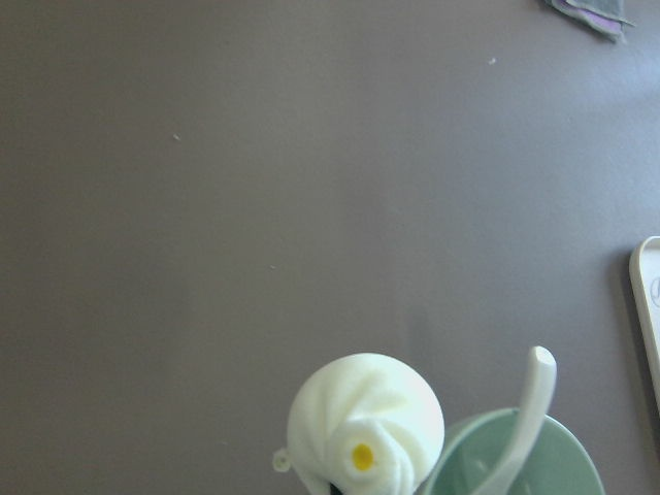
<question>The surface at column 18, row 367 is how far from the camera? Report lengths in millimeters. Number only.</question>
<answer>225</answer>
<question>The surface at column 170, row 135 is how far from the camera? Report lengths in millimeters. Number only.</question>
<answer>282</answer>
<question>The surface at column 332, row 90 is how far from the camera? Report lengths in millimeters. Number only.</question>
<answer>338</answer>
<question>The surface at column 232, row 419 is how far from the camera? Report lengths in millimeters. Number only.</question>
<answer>259</answer>
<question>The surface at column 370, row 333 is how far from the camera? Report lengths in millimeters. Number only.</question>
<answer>305</answer>
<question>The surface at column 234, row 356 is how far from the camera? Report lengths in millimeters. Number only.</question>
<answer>268</answer>
